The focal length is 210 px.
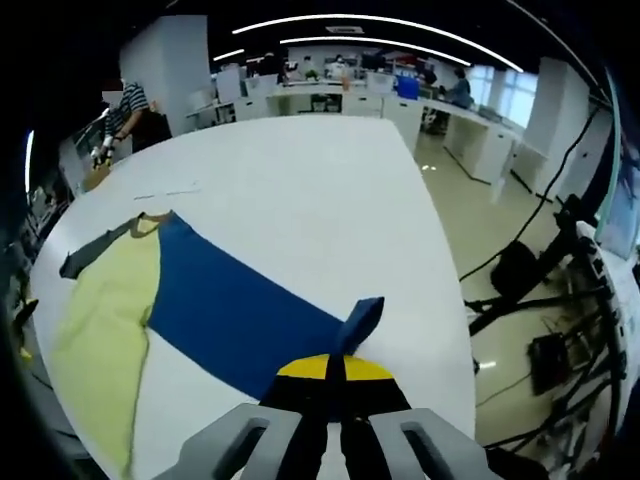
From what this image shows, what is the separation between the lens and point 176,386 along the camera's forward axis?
13.3 centimetres

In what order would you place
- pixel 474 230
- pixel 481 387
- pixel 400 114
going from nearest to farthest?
1. pixel 481 387
2. pixel 474 230
3. pixel 400 114

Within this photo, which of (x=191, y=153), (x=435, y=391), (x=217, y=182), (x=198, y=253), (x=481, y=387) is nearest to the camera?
(x=435, y=391)

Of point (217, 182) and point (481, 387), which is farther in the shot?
point (481, 387)

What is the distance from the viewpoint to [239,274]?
0.23m

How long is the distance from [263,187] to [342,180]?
0.467 ft

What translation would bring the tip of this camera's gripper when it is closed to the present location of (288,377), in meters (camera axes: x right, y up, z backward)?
(-0.030, 0.002, 0.047)

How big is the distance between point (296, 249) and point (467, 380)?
0.812 ft

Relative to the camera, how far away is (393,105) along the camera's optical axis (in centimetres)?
157.5

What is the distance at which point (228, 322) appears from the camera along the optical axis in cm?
18.6

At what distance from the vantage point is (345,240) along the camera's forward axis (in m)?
0.27

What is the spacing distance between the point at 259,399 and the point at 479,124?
108.49 inches

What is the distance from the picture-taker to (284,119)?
27.59 inches

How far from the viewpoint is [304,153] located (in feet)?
1.47

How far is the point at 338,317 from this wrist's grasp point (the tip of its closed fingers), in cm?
7.3

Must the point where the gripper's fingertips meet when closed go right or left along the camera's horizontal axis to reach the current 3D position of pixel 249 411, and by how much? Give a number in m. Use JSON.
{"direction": "left", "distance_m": 0.039}

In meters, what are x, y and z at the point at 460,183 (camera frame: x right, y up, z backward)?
(1.378, 0.767, -1.851)

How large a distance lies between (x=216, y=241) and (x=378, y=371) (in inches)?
10.40

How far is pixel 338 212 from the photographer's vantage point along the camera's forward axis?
0.30m

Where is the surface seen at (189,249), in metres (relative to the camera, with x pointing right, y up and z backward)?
(-0.198, 0.009, -0.251)

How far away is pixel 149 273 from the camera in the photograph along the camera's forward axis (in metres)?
0.21

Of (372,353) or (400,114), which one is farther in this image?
(400,114)

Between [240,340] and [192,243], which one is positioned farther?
[192,243]

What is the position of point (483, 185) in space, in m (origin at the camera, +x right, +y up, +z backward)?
(1.768, 0.813, -1.887)

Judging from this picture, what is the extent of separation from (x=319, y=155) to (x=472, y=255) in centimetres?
132.0

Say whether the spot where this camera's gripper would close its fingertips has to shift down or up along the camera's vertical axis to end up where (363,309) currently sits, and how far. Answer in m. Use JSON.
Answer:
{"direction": "up", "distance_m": 0.024}

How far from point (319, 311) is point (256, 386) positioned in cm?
9.3
